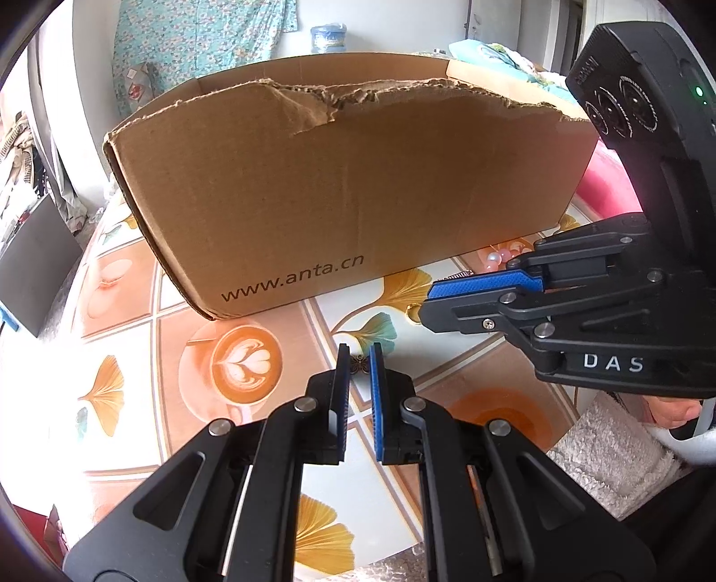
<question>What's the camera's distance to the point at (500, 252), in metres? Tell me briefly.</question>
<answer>Measured from the camera, the point at (500, 252) is 0.170 m away.</answer>
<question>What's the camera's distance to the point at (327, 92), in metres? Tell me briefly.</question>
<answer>Measured from the camera, the point at (327, 92) is 0.070 m away.</answer>
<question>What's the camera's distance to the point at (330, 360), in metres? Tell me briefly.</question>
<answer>Measured from the camera, the point at (330, 360) is 0.130 m away.</answer>
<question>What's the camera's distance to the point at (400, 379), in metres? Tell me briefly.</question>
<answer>Measured from the camera, the point at (400, 379) is 0.096 m away.</answer>
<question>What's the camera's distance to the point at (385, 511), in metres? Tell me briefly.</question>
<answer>Measured from the camera, the point at (385, 511) is 0.084 m away.</answer>
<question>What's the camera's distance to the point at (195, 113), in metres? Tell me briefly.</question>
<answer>Measured from the camera, the point at (195, 113) is 0.059 m away.</answer>
